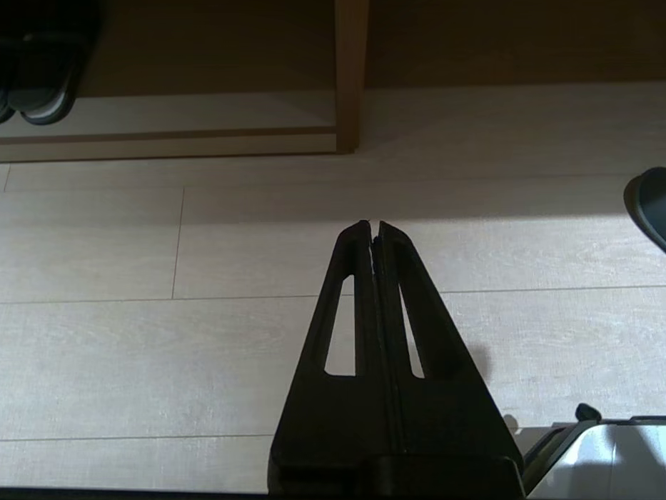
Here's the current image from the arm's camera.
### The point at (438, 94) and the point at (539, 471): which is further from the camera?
The point at (438, 94).

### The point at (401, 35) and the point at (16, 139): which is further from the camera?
The point at (401, 35).

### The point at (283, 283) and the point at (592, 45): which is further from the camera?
The point at (592, 45).

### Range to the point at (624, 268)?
719 millimetres.

